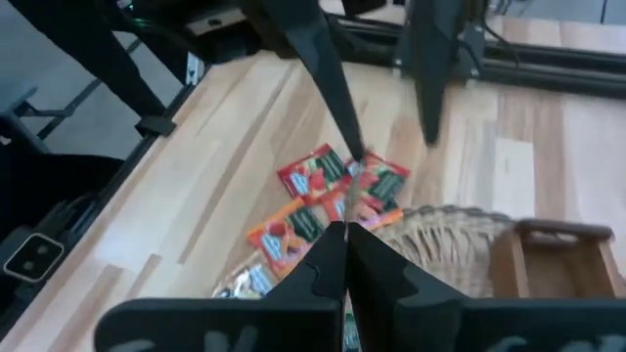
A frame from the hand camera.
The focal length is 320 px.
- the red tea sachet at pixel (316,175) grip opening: 75 mm
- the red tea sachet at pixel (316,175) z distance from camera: 390 mm
